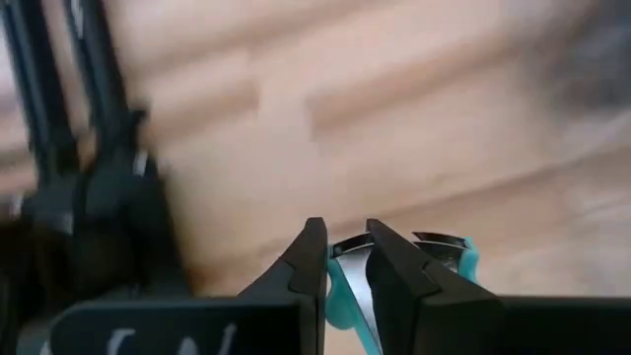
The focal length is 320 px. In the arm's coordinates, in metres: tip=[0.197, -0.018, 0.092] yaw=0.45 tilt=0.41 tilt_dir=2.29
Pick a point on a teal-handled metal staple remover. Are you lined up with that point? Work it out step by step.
Teal-handled metal staple remover: pixel (339, 286)
Spot straight below the gripper: (347, 236)
Offset right in the image: about -0.003 m
Offset up in the image: about -0.013 m
Image right, in the arm's axes = (cos(yaw), sin(yaw)) = (cos(0.45), sin(0.45)) = (0.900, 0.435)
Image up, in the arm's axes = (-sin(yaw), cos(yaw)) = (-0.435, 0.900)
Move = offset right * image right + offset up * image up = -0.003 * (0.900, 0.435) + (-0.013) * (-0.435, 0.900) = (0.003, -0.013) m
New position = tip + move = (0.197, -0.018) + (0.003, -0.013) = (0.200, -0.031) m
Length of the move = sqrt(0.003^2 + (-0.013)^2) = 0.013 m
Lined up (within 0.02 m)? 0.013 < 0.02, so yes
